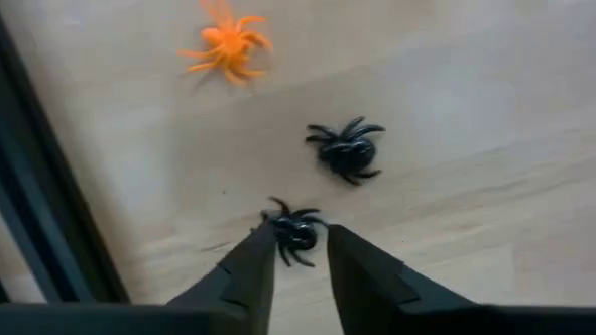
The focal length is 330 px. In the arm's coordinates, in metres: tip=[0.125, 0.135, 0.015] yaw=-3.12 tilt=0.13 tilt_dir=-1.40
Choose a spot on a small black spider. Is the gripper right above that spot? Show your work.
Small black spider: pixel (294, 231)
Going straight down, the gripper lands at: (301, 218)
Gap right in the picture: about -0.003 m
Gap up in the picture: about -0.005 m
Picture right, in the arm's axes = (cos(yaw), sin(yaw)) = (cos(-3.12), sin(-3.12)) = (-1.000, -0.022)
Picture up, in the arm's axes = (-sin(yaw), cos(yaw)) = (0.022, -1.000)
Move = gap right * picture right + gap up * picture up = -0.003 * (-1.000, -0.022) + (-0.005) * (0.022, -1.000) = (0.003, 0.005) m
Goal = tip + move = (0.125, 0.135) + (0.003, 0.005) = (0.128, 0.140) m
Length of the move = sqrt(0.003^2 + 0.005^2) = 0.006 m
Lined up (within 0.02 m)? 0.006 < 0.02, so yes
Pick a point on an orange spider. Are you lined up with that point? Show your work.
Orange spider: pixel (227, 45)
Going straight down, the gripper lands at: (301, 218)
Gap right in the picture: about -0.028 m
Gap up in the picture: about 0.066 m
Picture right, in the arm's axes = (cos(yaw), sin(yaw)) = (cos(-3.12), sin(-3.12)) = (-1.000, -0.022)
Picture up, in the arm's axes = (-sin(yaw), cos(yaw)) = (0.022, -1.000)
Move = gap right * picture right + gap up * picture up = -0.028 * (-1.000, -0.022) + 0.066 * (0.022, -1.000) = (0.029, -0.065) m
Goal = tip + move = (0.125, 0.135) + (0.029, -0.065) = (0.154, 0.070) m
Length of the move = sqrt(0.029^2 + (-0.065)^2) = 0.071 m
Lined up (within 0.02 m)? 0.071 >= 0.02, so no
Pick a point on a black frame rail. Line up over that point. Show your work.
Black frame rail: pixel (32, 192)
Going straight down, the gripper lands at: (301, 218)
Gap right in the picture: about -0.100 m
Gap up in the picture: about 0.014 m
Picture right, in the arm's axes = (cos(yaw), sin(yaw)) = (cos(-3.12), sin(-3.12)) = (-1.000, -0.022)
Picture up, in the arm's axes = (-sin(yaw), cos(yaw)) = (0.022, -1.000)
Move = gap right * picture right + gap up * picture up = -0.100 * (-1.000, -0.022) + 0.014 * (0.022, -1.000) = (0.100, -0.012) m
Goal = tip + move = (0.125, 0.135) + (0.100, -0.012) = (0.225, 0.123) m
Length of the move = sqrt(0.100^2 + (-0.012)^2) = 0.101 m
Lined up before the move (within 0.02 m)? 0.101 >= 0.02, so no
